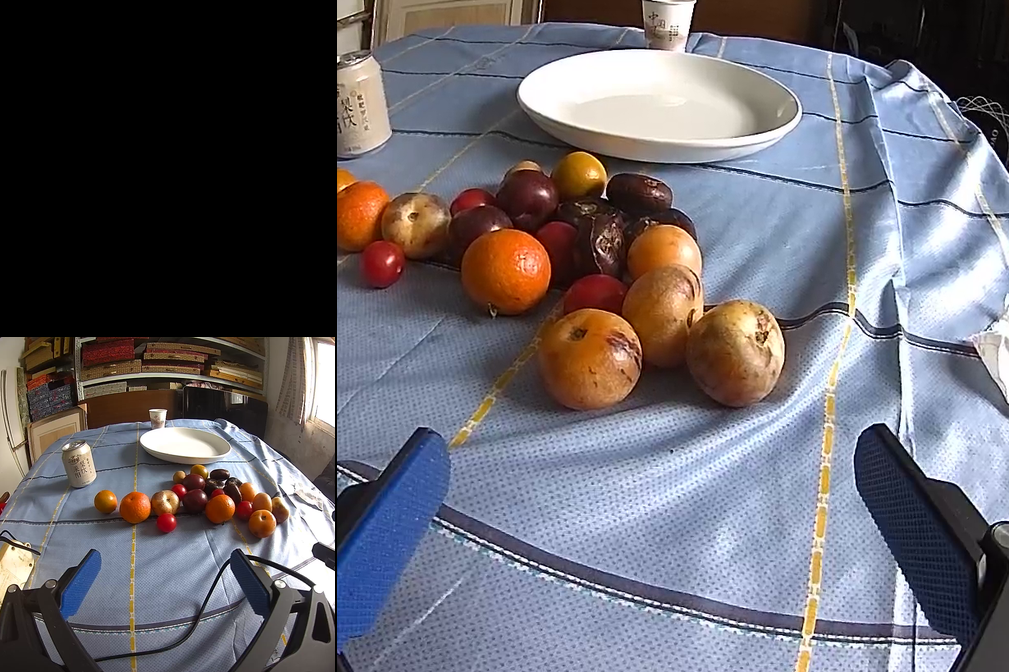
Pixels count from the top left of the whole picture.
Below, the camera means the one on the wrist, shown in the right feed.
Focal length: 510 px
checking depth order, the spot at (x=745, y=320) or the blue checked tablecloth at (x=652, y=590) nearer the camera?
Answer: The blue checked tablecloth at (x=652, y=590).
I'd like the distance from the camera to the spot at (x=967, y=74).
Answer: 1088 mm.
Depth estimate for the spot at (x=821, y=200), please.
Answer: 361 mm.
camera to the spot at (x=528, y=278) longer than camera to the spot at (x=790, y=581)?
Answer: Yes.
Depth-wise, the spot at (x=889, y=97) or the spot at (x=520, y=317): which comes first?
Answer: The spot at (x=520, y=317).
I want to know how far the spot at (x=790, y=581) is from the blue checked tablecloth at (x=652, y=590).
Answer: 50 mm.
